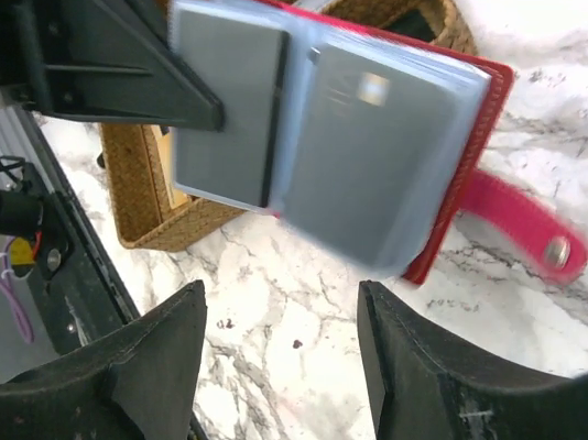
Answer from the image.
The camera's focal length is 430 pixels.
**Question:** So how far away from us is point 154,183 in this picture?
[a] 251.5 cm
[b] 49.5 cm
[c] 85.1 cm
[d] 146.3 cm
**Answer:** b

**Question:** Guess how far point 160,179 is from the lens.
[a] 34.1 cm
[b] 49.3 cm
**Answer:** b

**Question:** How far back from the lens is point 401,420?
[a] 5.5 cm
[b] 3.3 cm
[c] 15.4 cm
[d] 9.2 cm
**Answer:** d

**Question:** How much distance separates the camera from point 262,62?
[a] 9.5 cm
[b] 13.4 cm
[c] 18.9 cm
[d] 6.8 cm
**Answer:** c

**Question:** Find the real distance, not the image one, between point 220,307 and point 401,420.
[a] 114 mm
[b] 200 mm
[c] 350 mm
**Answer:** c

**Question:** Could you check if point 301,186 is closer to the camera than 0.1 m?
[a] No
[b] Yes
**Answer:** a

